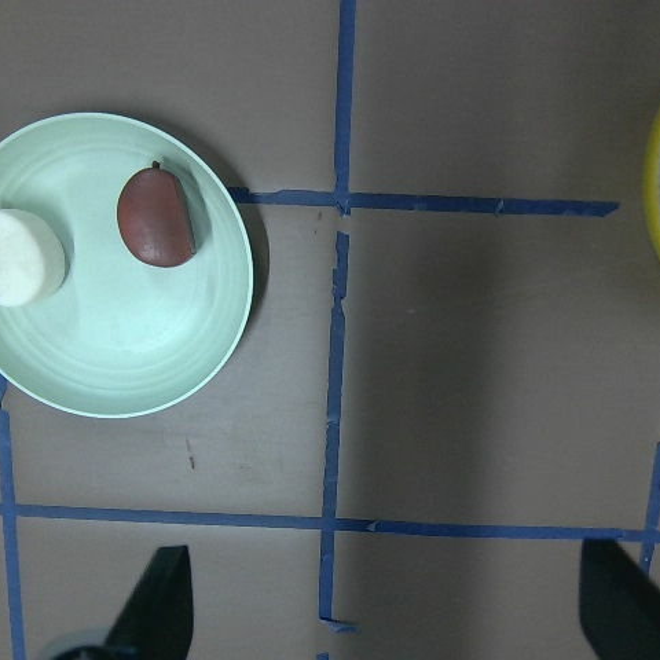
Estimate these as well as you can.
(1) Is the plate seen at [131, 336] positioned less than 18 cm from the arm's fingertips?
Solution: No
